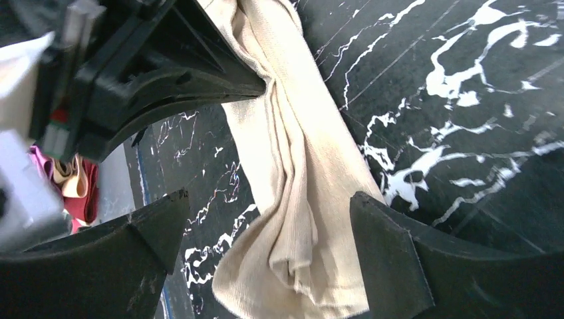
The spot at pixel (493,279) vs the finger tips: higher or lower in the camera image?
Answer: Lower.
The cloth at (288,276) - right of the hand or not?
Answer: Yep.
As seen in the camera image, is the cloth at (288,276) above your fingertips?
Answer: Nope.
